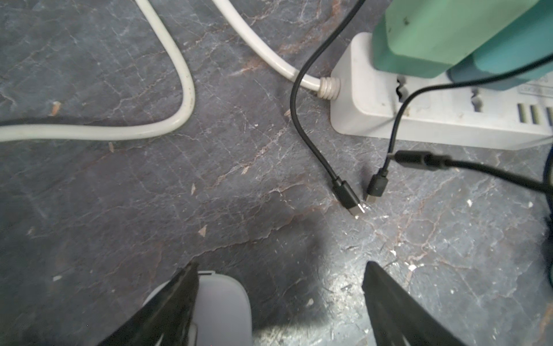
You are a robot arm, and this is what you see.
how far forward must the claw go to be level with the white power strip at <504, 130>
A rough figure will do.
Close to 5 cm.
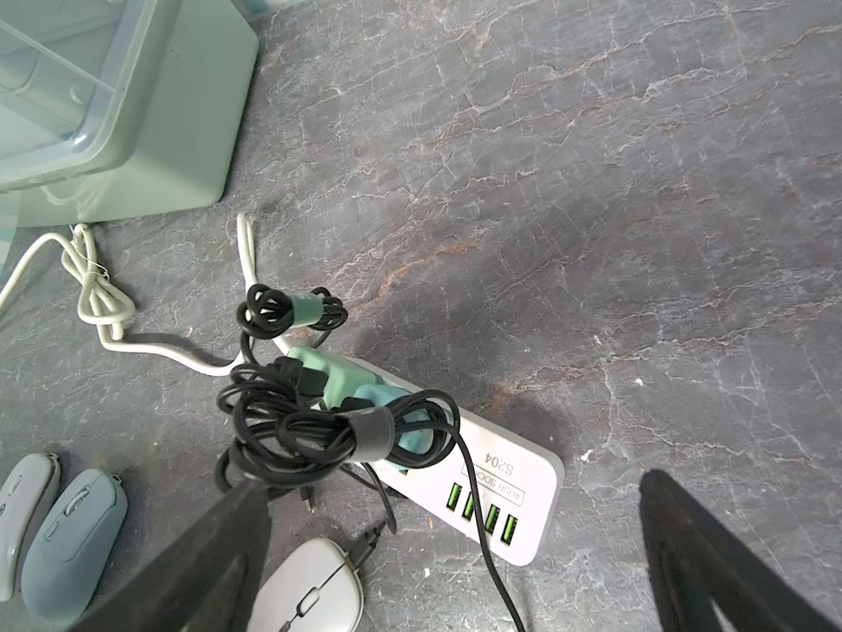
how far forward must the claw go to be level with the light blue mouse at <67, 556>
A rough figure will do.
Close to 12 cm.
